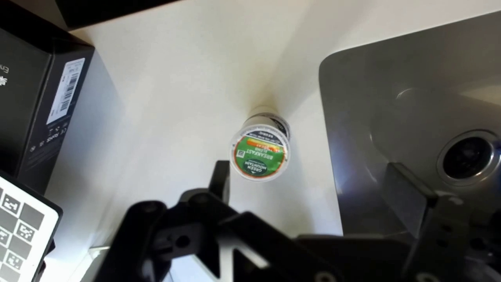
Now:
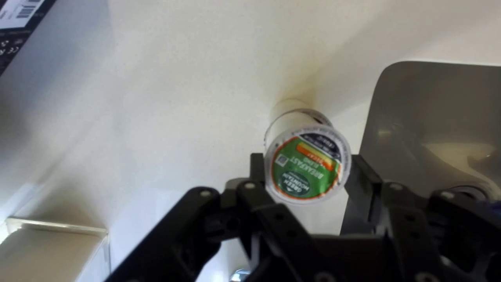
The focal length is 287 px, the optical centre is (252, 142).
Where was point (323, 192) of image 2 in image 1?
[277, 168]
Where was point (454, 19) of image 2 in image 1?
[359, 11]
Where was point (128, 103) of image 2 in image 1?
[145, 144]
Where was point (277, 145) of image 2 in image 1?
[233, 145]
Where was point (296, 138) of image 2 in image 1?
[244, 137]
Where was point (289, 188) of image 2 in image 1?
[252, 171]
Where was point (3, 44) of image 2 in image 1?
[56, 129]
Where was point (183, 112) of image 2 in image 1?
[184, 139]
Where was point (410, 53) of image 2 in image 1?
[335, 46]
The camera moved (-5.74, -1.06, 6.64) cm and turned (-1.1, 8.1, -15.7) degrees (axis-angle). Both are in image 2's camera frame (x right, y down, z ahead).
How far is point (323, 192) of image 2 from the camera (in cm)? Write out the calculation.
Match in image 1: (277, 168)
Lens distortion: small
Corrected for the turn = (277, 168) rotated by (1.1, -8.1, 15.7) degrees = (230, 163)
Shift in x = 230 - 323 = -93 px
Pixels from centre = 230 - 252 = -22 px
Depth = (focal length · move right - pixels from centre · move ahead) / shift = (287 · (-5.74) - (-22) · 6.64) / (-93) = (-1647.38 - (-146.08)) / (-93) = -1501.3 / (-93) = 16.1 cm
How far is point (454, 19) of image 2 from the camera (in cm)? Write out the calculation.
Match in image 1: (359, 11)
Lens distortion: small
Corrected for the turn = (359, 11) rotated by (1.1, -8.1, 15.7) degrees = (346, 38)
Shift in x = 346 - 454 = -108 px
Pixels from centre = 346 - 252 = 94 px
Depth = (focal length · move right - pixels from centre · move ahead) / shift = (287 · (-5.74) - 94 · 6.64) / (-108) = (-1647.38 - 624.16) / (-108) = -2271.54 / (-108) = 21.0 cm
